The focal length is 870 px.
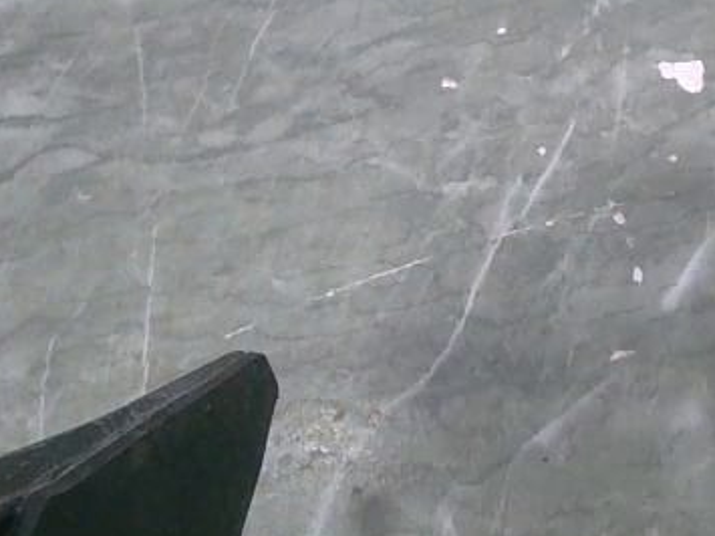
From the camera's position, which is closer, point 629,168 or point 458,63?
point 629,168

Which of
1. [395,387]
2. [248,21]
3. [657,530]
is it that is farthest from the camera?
[248,21]

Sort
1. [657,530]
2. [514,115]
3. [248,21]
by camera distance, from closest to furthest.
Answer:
[657,530] < [514,115] < [248,21]

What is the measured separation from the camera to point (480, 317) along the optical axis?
7.96 inches

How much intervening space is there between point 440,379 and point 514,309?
24 mm

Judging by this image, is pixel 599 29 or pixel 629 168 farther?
pixel 599 29

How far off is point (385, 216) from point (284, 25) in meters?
0.071

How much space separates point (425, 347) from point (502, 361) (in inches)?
0.71

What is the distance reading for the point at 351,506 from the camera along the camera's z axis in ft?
0.621

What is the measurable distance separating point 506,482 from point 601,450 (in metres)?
0.022

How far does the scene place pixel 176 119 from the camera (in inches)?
9.72

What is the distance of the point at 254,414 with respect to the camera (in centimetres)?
15.4

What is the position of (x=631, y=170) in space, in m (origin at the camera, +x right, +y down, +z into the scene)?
(0.069, -0.025, 0.211)

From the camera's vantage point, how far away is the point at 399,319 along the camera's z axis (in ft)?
0.677

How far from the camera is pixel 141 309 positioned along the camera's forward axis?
22.2cm

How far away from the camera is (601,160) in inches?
8.45

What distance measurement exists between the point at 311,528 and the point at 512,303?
0.067 metres

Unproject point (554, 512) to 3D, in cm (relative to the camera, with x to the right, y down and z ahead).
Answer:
(4.1, 5.2, 17.9)

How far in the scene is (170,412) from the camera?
0.120 m

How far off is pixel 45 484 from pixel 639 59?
18.5cm

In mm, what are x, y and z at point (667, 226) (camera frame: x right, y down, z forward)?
(75, -10, 202)

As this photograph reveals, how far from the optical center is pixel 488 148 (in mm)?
223

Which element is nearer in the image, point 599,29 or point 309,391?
point 309,391
